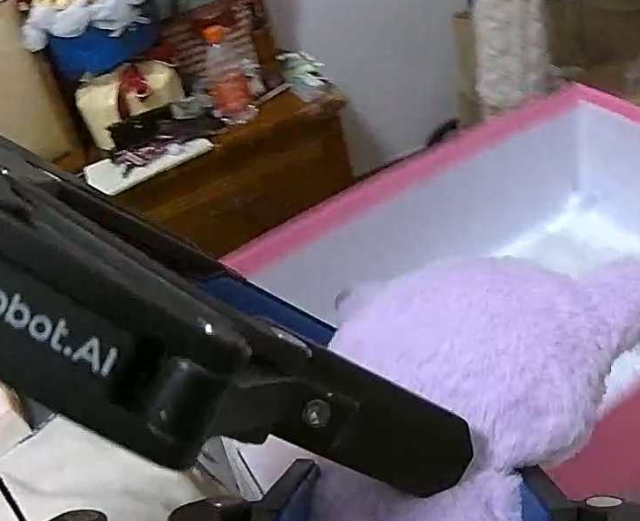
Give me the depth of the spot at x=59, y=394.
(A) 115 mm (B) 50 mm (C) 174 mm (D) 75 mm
D
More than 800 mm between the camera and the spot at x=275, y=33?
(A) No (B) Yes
B
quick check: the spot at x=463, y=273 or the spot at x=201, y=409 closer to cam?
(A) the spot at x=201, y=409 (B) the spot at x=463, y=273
A
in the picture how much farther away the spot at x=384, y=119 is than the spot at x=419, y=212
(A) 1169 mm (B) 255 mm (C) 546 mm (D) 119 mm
A
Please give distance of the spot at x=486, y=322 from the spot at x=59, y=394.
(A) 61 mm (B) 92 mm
B
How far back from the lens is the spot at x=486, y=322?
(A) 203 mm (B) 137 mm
B
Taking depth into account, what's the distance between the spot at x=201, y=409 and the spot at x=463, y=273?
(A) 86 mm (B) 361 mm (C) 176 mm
A
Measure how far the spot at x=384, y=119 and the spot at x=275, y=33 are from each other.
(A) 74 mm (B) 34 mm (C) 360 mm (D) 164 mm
C
